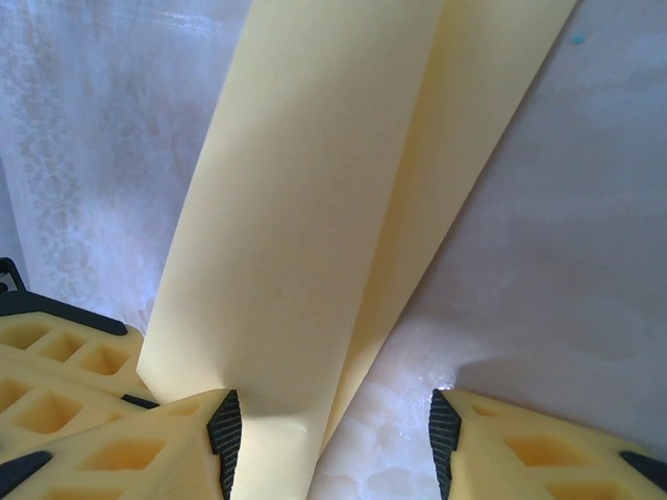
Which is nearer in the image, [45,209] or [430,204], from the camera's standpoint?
[430,204]

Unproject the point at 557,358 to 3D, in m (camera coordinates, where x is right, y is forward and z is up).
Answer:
(0.041, 0.075, -0.019)

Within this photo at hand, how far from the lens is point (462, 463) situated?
73mm

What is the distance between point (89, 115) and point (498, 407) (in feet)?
0.91

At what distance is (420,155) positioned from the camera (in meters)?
0.08

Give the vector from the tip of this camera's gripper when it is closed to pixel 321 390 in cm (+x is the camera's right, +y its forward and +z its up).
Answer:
(-0.4, 1.6, -0.1)

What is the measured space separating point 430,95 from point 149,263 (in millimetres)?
186

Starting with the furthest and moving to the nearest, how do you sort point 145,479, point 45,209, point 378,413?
point 45,209 > point 378,413 > point 145,479

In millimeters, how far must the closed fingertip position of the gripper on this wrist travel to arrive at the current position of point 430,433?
22

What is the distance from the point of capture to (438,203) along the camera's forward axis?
0.09 m

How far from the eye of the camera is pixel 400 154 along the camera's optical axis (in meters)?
0.09

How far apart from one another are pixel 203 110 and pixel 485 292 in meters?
0.12

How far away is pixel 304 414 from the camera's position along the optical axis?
11.2 cm

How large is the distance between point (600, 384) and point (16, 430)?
0.12 m

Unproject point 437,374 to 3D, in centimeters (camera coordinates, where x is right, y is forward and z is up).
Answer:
(2.4, 9.5, -2.8)

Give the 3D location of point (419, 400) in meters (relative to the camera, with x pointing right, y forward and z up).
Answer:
(0.021, 0.100, -0.036)

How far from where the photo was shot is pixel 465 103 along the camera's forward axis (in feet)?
0.25

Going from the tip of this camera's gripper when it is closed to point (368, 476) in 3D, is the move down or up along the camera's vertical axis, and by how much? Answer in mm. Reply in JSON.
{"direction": "down", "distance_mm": 30}

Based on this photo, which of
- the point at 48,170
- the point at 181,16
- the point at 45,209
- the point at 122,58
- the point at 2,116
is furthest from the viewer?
the point at 2,116

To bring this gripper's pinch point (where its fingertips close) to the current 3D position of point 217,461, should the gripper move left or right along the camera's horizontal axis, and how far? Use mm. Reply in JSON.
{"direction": "left", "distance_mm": 23}

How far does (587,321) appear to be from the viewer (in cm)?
7.0

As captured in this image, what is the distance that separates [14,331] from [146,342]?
0.04m

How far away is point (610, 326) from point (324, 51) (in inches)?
3.20

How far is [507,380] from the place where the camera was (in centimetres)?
8.3

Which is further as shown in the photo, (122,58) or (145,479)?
(122,58)

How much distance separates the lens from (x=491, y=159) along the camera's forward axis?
0.08 metres

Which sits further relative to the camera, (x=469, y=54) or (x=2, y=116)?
(x=2, y=116)
